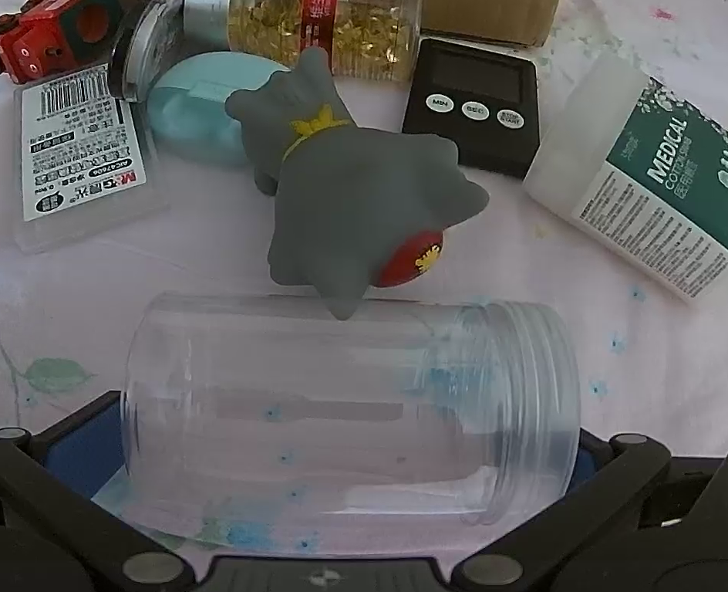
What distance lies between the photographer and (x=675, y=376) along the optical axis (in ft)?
0.541

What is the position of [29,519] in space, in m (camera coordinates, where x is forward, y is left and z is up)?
(0.063, 0.044, -0.031)

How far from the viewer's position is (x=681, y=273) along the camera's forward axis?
6.51 inches

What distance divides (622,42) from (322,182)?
8.35 inches

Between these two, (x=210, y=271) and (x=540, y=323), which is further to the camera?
(x=210, y=271)

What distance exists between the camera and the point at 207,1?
0.192 meters

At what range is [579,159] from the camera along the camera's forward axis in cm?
16.4

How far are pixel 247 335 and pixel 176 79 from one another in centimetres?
11.6

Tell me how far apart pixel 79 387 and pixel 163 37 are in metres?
0.123

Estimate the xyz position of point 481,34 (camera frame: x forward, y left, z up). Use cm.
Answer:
(23.5, -5.4, 11.6)

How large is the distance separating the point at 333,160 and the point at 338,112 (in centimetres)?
2.1

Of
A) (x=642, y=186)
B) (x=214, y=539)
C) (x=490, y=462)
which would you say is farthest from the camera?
(x=642, y=186)

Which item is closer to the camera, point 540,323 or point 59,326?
point 540,323

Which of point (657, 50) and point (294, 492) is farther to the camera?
point (657, 50)

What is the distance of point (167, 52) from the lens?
0.191 meters

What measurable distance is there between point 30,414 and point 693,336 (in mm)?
210

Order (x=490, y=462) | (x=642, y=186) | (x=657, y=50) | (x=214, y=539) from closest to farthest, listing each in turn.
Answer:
(x=490, y=462), (x=214, y=539), (x=642, y=186), (x=657, y=50)

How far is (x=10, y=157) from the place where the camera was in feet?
0.620

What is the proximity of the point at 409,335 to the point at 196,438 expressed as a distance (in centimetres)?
4.8

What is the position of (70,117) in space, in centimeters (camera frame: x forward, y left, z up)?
(18.9, 11.0, 6.7)

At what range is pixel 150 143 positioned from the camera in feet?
0.607

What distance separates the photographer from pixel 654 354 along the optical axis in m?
0.169

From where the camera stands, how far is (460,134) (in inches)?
7.82
